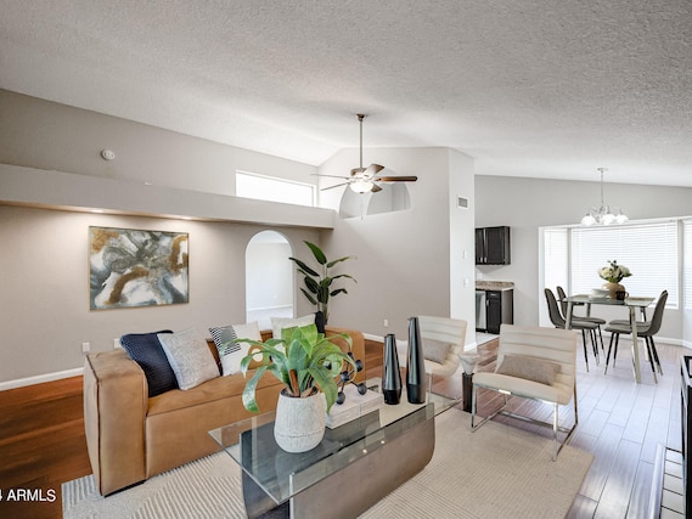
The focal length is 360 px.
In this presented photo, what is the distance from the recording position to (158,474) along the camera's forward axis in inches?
96.7

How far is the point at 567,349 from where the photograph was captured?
2862 millimetres

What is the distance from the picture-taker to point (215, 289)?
589 cm

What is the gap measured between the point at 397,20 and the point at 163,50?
2.15m

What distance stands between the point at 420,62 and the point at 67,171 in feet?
14.8

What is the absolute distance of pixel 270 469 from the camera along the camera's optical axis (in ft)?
5.69

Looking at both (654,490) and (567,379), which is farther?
(567,379)

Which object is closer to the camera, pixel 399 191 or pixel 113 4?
pixel 113 4

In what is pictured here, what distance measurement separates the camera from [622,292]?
449 cm

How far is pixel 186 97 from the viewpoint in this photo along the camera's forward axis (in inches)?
175

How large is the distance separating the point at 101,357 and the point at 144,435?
28.9 inches

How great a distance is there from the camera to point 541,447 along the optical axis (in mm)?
2690

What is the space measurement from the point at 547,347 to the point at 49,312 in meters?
5.50

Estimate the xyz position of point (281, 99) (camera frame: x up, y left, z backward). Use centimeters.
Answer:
(179, 71, -406)

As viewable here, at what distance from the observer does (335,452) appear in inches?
73.5

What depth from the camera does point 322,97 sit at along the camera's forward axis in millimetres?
3827

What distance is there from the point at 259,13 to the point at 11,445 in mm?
3718

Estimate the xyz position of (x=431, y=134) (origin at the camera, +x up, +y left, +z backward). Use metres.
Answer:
(1.59, -1.09, -4.58)

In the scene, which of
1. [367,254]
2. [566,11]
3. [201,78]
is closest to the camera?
[566,11]

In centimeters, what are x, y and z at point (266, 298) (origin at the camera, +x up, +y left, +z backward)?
(-116, 233, -1084)

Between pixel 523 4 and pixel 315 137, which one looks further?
pixel 315 137

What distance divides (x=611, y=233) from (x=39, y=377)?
8756mm

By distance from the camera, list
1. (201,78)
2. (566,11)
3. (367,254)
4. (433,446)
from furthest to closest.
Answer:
1. (367,254)
2. (201,78)
3. (433,446)
4. (566,11)
